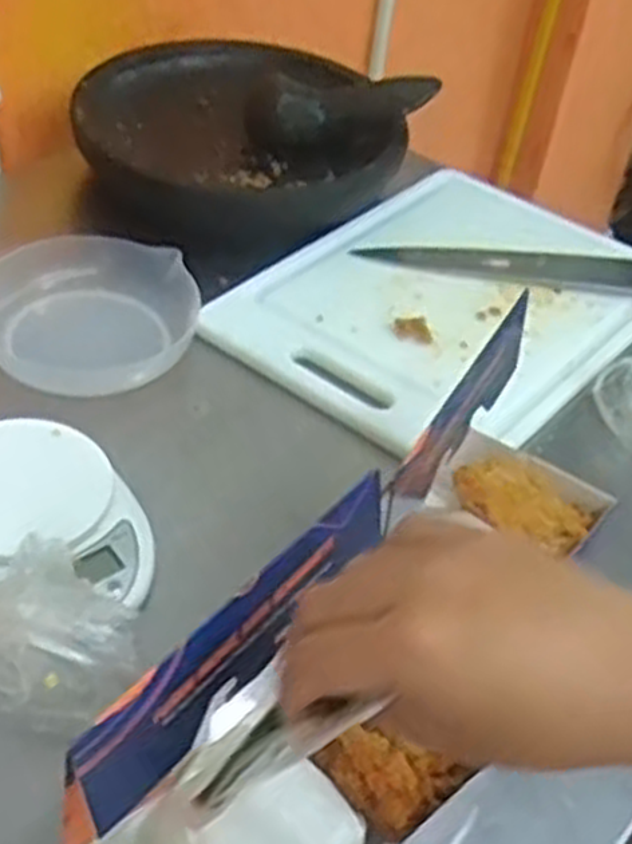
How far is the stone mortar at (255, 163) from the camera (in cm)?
93.7
